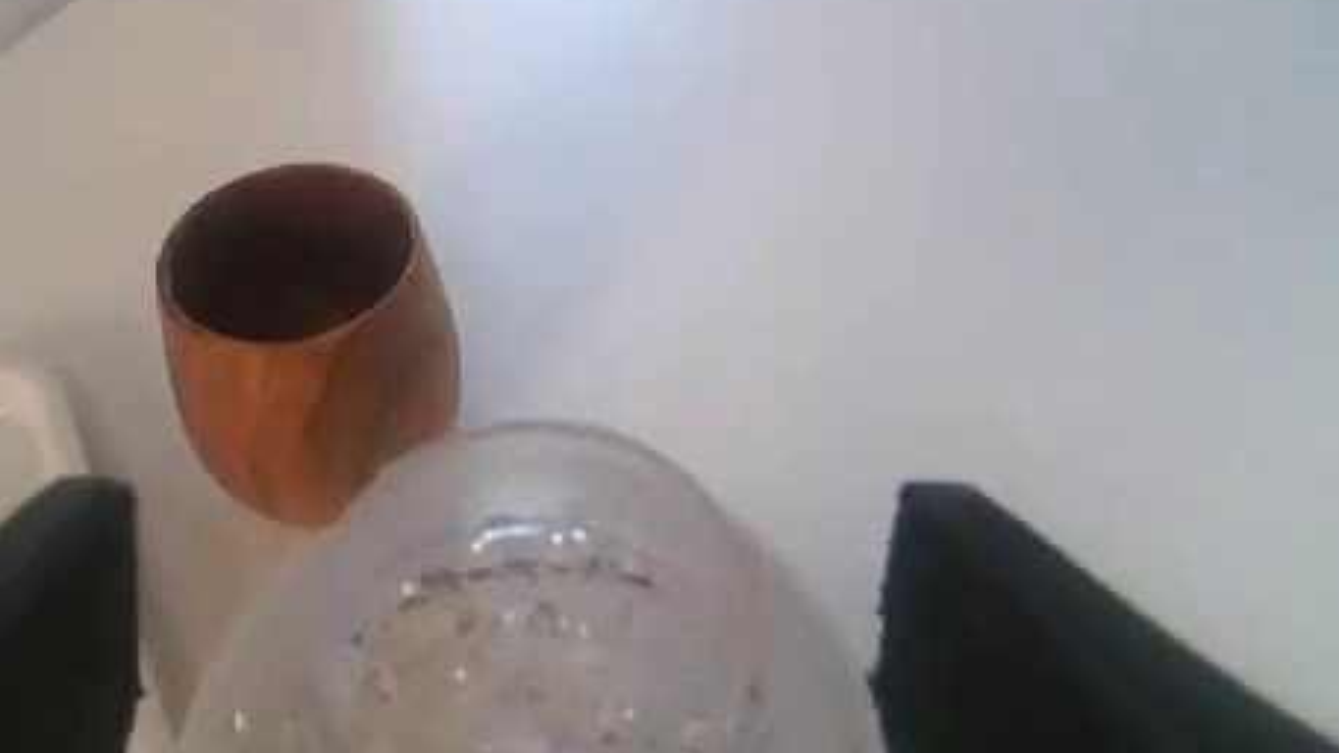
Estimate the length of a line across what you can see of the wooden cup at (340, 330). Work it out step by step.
Real size: about 7.2 cm
Edge pixels: (171, 387), (442, 297)
Size in the image = sqrt((442 - 171)^2 + (387 - 297)^2) = 286 px
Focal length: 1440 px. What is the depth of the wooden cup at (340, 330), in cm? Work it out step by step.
Depth = focal length * real size / size in the image = 1440 * 7.2 / 286 = 36.3 cm
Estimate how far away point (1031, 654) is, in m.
0.091
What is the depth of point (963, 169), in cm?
48.0
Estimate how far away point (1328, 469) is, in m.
0.379
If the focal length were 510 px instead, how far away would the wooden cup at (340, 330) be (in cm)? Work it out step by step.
Depth = focal length * real size / size in the image = 510 * 7.2 / 286 = 12.8 cm
